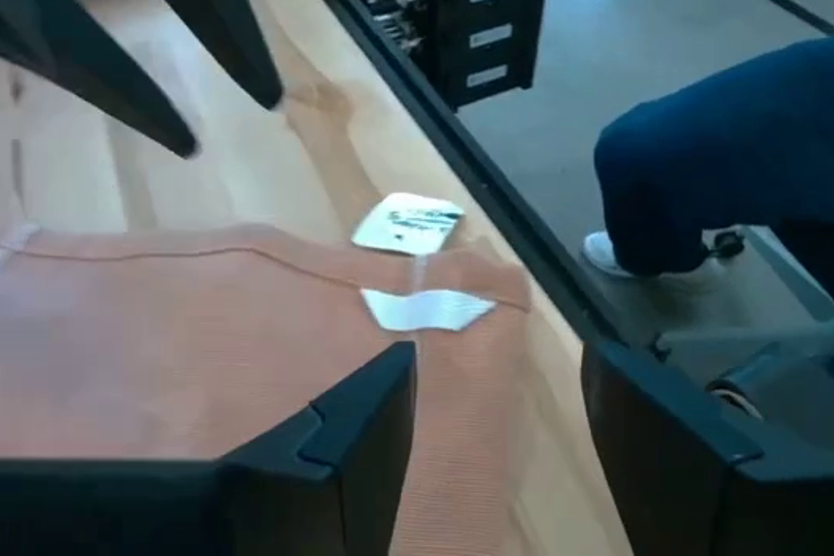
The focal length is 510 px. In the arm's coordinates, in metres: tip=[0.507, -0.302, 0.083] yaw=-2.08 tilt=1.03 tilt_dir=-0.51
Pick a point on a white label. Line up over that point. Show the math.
White label: at (427, 308)
Going straight down, the gripper lands at: (488, 471)
Error right in the image ≈ -0.022 m
Error up in the image ≈ 0.061 m
Image right, in the arm's axes = (cos(yaw), sin(yaw)) = (cos(-2.08), sin(-2.08)) = (-0.487, -0.873)
Image up, in the arm's axes = (-sin(yaw), cos(yaw)) = (0.873, -0.487)
Move = error right · image right + error up · image up = -0.022 · (-0.487, -0.873) + 0.061 · (0.873, -0.487) = (0.064, -0.011) m
Goal = tip + move = (0.507, -0.302) + (0.064, -0.011) = (0.571, -0.313) m
Distance to move = √(0.064² + (-0.011)²) = 0.065 m
Lined up before moving (within 0.02 m)? 0.065 ≥ 0.02, so no
